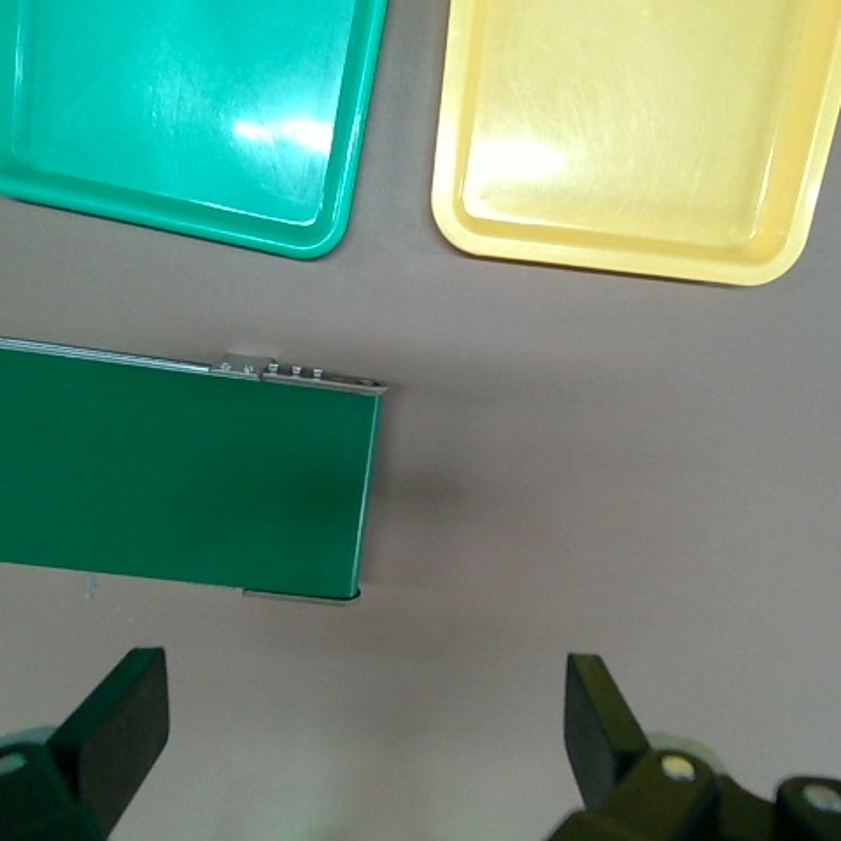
Operator: Mirror this picture across its vertical midline: is the yellow tray at (621,135) now right or left of centre?
Robot: left
Operator: Suppose I mirror this picture across its vertical axis. Would the yellow tray at (621,135) then appear on the left or right?
Robot: left
